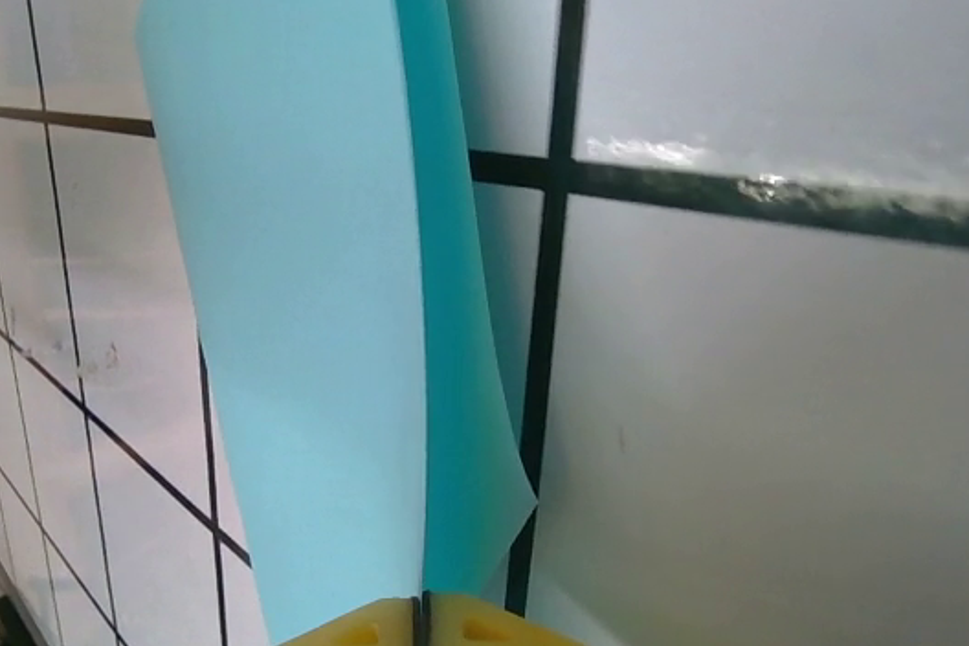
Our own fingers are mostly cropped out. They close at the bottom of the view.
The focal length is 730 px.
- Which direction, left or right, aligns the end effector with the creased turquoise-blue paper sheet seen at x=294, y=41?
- left
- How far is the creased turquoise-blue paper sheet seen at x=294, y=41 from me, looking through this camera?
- 109 mm
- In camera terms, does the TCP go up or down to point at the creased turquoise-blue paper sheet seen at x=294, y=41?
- up
